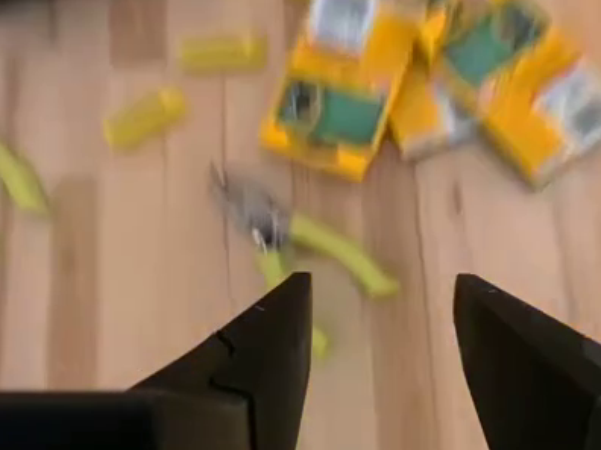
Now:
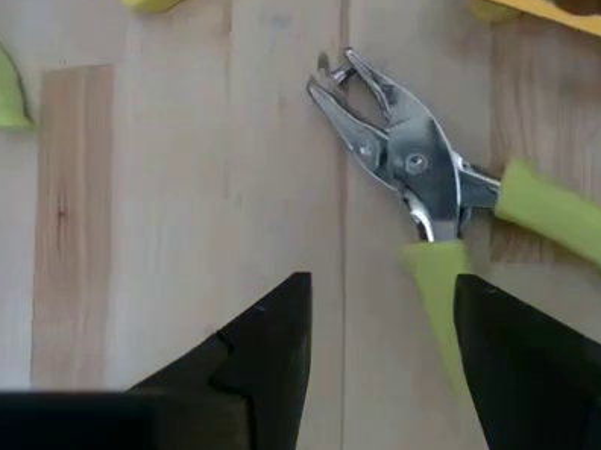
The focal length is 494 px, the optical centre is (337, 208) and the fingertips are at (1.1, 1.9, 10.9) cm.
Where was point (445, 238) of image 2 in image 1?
[272, 252]
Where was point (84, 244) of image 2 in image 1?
[82, 278]
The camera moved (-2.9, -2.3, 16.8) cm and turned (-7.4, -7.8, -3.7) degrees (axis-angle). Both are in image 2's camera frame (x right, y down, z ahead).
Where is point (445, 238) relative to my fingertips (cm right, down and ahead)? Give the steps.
In image 1: (272, 252)
Lens distortion: small
With the camera's turn undone = (272, 252) rotated by (7.4, 7.8, 3.7) degrees = (339, 186)
Parallax in x = 339 - 445 = -106 px
Pixels from centre = 339 - 337 = 2 px
Depth = (focal length · move right - pixels from centre · move ahead) / parallax = (494 · (-2.9) - 2 · 16.8) / (-106) = (-1432.6 - 33.6) / (-106) = -1466.2 / (-106) = 13.8 cm
Right of the camera = (x - centre x) · depth / focal length = (445 - 337) · 13.8 / 494 = 3.0 cm
Down from the camera = (y - centre y) · depth / focal length = (238 - 208) · 13.8 / 494 = 0.8 cm
Offset = (right, down, depth) - fingertips = (3.0, 0.8, 13.8) - (1.1, 1.9, 10.9) = (1.9, -1.1, 2.9) cm
If I closed now, would that point be between the fingertips? no
